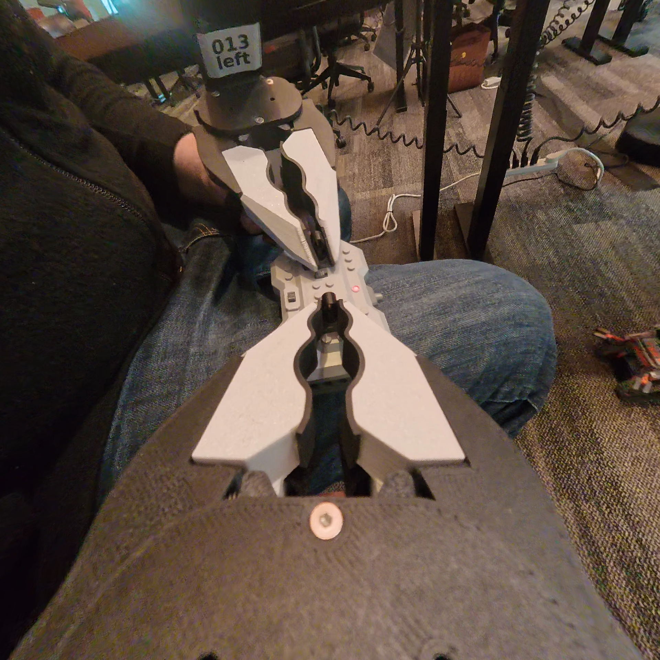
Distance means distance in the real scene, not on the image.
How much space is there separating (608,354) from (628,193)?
804mm

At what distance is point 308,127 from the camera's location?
193 mm

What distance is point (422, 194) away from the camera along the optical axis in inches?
36.37

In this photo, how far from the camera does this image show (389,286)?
0.207m

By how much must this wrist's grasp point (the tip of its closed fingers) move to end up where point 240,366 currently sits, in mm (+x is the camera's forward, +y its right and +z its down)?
(-63, -29, 27)

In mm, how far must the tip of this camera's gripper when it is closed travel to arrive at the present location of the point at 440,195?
1476

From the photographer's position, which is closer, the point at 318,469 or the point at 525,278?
the point at 318,469

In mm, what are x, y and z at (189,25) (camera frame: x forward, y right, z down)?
(163, -82, -179)

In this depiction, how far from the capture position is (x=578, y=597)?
44 mm

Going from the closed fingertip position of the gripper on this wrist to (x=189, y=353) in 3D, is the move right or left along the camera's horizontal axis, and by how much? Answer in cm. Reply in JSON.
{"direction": "left", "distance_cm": 9.1}

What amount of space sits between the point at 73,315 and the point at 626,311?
48.24 inches

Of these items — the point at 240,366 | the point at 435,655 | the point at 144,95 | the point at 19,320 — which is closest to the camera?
the point at 435,655

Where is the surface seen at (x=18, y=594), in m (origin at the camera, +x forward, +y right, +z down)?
(0.140, -0.158, 0.134)

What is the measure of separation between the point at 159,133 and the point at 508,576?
15.39 inches

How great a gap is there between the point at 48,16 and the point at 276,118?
6450 mm

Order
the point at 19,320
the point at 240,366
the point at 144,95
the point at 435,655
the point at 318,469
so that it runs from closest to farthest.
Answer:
the point at 435,655, the point at 240,366, the point at 19,320, the point at 318,469, the point at 144,95

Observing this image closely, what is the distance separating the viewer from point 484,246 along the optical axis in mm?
1044

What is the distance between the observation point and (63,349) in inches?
5.50

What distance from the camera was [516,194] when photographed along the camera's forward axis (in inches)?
48.60

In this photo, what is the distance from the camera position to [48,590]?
146mm

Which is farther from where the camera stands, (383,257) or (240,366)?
(383,257)

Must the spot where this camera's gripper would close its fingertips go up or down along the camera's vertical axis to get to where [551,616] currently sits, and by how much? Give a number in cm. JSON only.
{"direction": "down", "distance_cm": 5.6}

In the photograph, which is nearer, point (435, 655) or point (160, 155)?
point (435, 655)

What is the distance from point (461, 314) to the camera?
0.620 ft

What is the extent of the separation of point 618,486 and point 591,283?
24.35 inches

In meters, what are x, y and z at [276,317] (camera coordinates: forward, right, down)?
(0.192, -0.037, -0.008)

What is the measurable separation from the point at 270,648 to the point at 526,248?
1.313 metres
